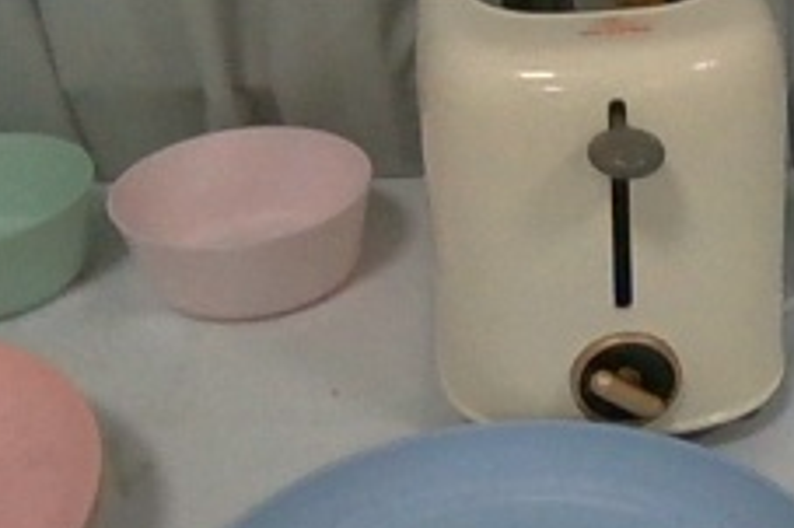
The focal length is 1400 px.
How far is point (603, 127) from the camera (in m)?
0.455
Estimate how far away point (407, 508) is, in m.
0.483
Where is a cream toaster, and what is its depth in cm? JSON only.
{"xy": [606, 145], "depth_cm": 44.7}
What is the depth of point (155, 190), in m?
0.651
